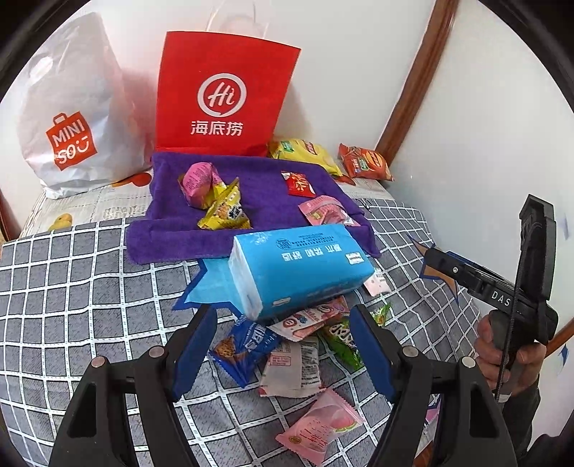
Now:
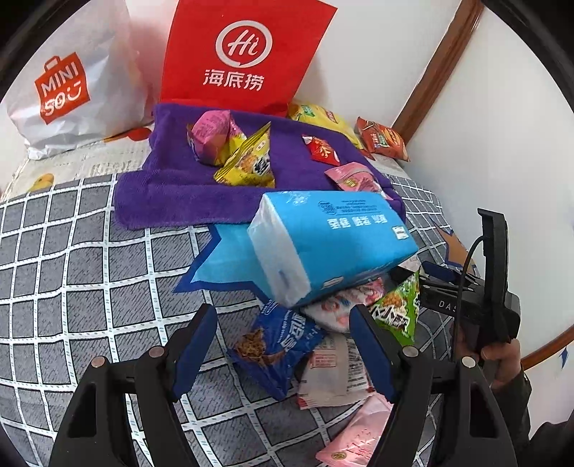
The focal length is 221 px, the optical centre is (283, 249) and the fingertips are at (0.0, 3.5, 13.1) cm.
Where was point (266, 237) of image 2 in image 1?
[238, 268]
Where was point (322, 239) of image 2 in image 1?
[276, 269]
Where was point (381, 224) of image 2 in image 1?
[334, 253]
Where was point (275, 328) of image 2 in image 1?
[242, 335]
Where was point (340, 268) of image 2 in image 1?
[289, 291]
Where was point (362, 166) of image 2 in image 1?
[330, 198]
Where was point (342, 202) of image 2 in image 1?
[299, 238]
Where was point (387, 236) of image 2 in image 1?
[339, 263]
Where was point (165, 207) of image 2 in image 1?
[165, 248]
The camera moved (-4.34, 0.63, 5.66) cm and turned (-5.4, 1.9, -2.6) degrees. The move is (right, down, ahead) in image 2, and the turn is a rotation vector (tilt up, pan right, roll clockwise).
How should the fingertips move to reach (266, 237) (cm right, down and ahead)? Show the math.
Match in image 1: (238, 268)
Lens distortion: small
Corrected for the turn = (238, 268) rotated by (5.4, -1.9, 2.6) degrees = (230, 245)
Disparity in x = 230 − 266 = -36 px
Pixels from centre = 230 − 283 = -53 px
Depth = (focal length × move right − pixels from centre × move ahead) / disparity = (221 × (-4.34) − (-53) × 5.66) / (-36) = (-959.14 − (-299.98)) / (-36) = -659.16 / (-36) = 18.3 cm
Right of the camera = (x − centre x) × depth / focal length = (266 − 283) × 18.3 / 221 = -1.4 cm
Down from the camera = (y − centre y) × depth / focal length = (237 − 249) × 18.3 / 221 = -1.0 cm
From the fingertips = (right, down, depth) − fingertips = (-1.4, -1.0, 18.3) − (0.0, 3.5, 13.1) = (-1.4, -4.5, 5.2) cm
Between the fingers? no
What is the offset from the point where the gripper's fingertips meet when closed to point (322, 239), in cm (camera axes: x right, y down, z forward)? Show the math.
Match in image 1: (276, 269)
Lens distortion: small
Corrected for the turn = (276, 269) rotated by (5.4, -1.9, 2.6) degrees = (268, 248)
Disparity in x = 268 − 322 = -54 px
Pixels from centre = 268 − 283 = -15 px
Depth = (focal length × move right − pixels from centre × move ahead) / disparity = (221 × (-4.34) − (-15) × 5.66) / (-54) = (-959.14 − (-84.9)) / (-54) = -874.24 / (-54) = 16.2 cm
Right of the camera = (x − centre x) × depth / focal length = (322 − 283) × 16.2 / 221 = 2.9 cm
Down from the camera = (y − centre y) × depth / focal length = (239 − 249) × 16.2 / 221 = -0.7 cm
From the fingertips = (right, down, depth) − fingertips = (2.9, -0.7, 16.2) − (0.0, 3.5, 13.1) = (2.9, -4.2, 3.1) cm
Between the fingers? no
